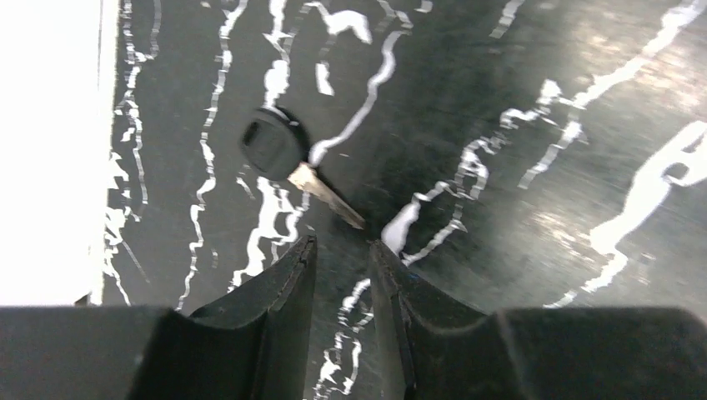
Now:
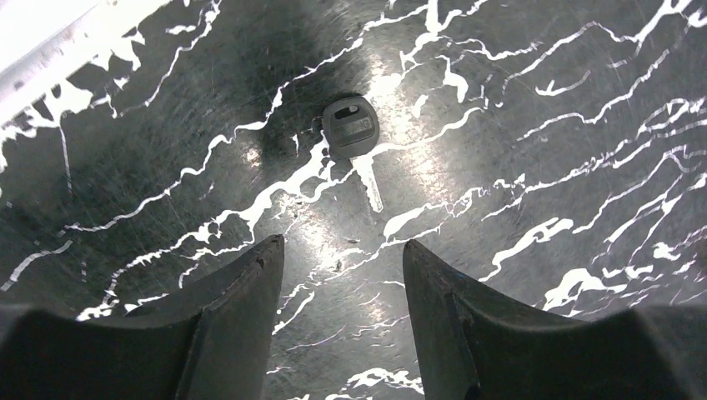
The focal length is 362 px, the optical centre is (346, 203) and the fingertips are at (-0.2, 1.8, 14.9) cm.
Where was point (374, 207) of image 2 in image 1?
[354, 224]
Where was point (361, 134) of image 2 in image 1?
[279, 149]
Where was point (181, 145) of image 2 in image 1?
[178, 225]
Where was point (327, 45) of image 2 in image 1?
[208, 77]
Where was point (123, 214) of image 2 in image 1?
[182, 294]
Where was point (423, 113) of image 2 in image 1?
[334, 85]
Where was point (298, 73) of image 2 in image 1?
[205, 119]
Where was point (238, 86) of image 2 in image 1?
[179, 157]
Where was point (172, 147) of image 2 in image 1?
[175, 229]
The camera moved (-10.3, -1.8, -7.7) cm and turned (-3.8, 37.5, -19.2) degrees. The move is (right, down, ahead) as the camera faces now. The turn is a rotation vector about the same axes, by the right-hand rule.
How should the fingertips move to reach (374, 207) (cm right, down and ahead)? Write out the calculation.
Same point in image 1: (354, 224)
Lens distortion: small
Corrected for the turn = (354, 224) rotated by (3.8, -37.5, 19.2) degrees = (81, 156)
Parallax in x = 81 - 374 = -293 px
Pixels from centre = 81 - 346 = -265 px
Depth = (focal length × move right - pixels from centre × move ahead) / parallax = (362 × (-10.3) - (-265) × (-7.7)) / (-293) = (-3728.6 - 2040.5) / (-293) = -5769.1 / (-293) = 19.7 cm
Right of the camera = (x - centre x) × depth / focal length = (374 - 346) × 19.7 / 362 = 1.5 cm
Down from the camera = (y - centre y) × depth / focal length = (207 - 203) × 19.7 / 362 = 0.2 cm
Offset = (right, down, depth) - fingertips = (1.5, 0.2, 19.7) - (-0.2, 1.8, 14.9) = (1.7, -1.6, 4.8) cm
Between the fingers? no
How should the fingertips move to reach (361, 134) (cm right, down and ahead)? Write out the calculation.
Same point in image 1: (279, 149)
Lens distortion: small
Corrected for the turn = (279, 149) rotated by (3.8, -37.5, 19.2) degrees = (-9, 14)
Parallax in x = -9 - 361 = -370 px
Pixels from centre = -9 - 346 = -355 px
Depth = (focal length × move right - pixels from centre × move ahead) / parallax = (362 × (-10.3) - (-355) × (-7.7)) / (-370) = (-3728.6 - 2733.5) / (-370) = -6462.1 / (-370) = 17.5 cm
Right of the camera = (x - centre x) × depth / focal length = (361 - 346) × 17.5 / 362 = 0.7 cm
Down from the camera = (y - centre y) × depth / focal length = (134 - 203) × 17.5 / 362 = -3.3 cm
Offset = (right, down, depth) - fingertips = (0.7, -3.3, 17.5) - (-0.2, 1.8, 14.9) = (0.9, -5.1, 2.6) cm
Between the fingers? no
